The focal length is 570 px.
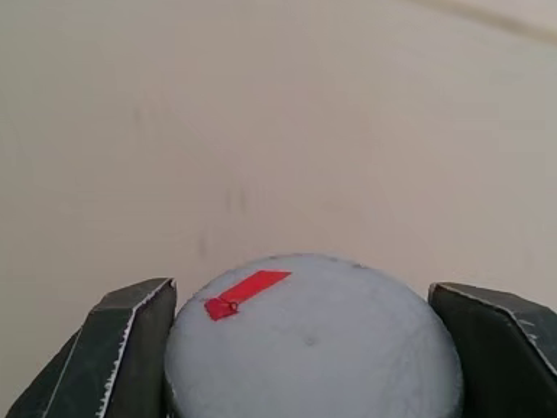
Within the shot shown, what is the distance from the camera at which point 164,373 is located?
0.09 m

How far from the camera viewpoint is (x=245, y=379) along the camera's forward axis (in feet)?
0.26

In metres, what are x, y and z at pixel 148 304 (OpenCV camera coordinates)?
(-0.019, 0.014, 0.083)

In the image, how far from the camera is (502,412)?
2.94 inches

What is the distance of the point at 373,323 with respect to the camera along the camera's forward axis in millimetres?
89

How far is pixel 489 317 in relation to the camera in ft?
0.26

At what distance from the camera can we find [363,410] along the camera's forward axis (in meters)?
0.08

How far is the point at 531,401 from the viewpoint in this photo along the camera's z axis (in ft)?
0.22

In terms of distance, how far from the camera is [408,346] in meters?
0.09

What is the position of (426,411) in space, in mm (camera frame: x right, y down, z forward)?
(20, 28, 77)

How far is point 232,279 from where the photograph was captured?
0.10 m

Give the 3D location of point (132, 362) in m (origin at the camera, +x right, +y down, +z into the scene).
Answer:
(-0.019, 0.019, 0.071)
